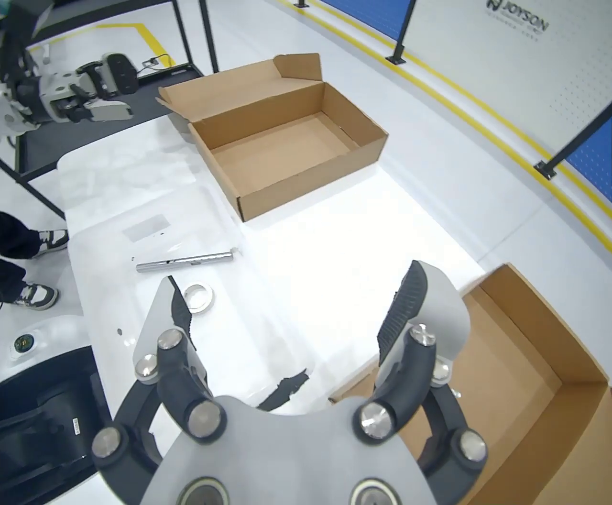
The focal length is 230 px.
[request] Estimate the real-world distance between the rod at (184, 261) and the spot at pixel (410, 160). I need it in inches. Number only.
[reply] 59.3
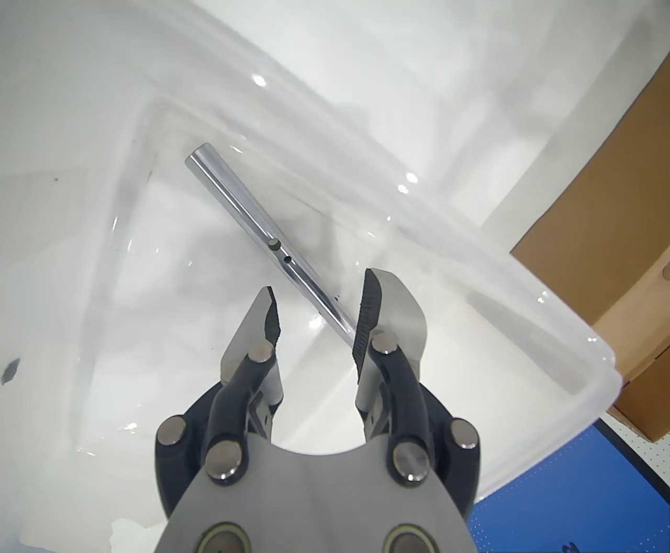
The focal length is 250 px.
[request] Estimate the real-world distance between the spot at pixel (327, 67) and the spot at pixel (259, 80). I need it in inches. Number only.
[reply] 1.3
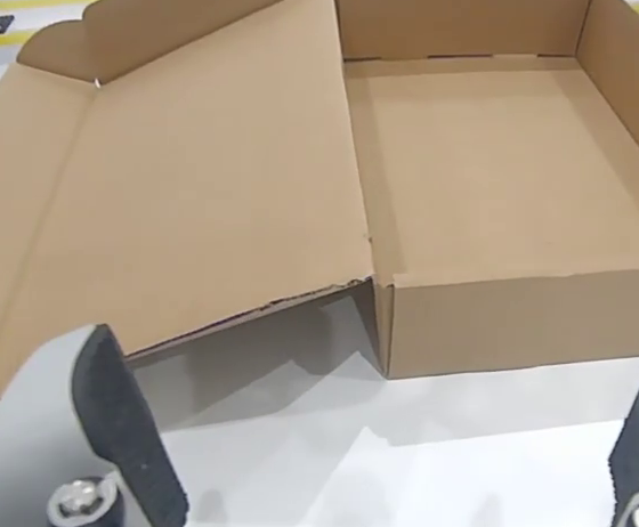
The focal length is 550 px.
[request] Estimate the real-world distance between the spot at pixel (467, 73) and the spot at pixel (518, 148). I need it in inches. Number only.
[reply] 4.2
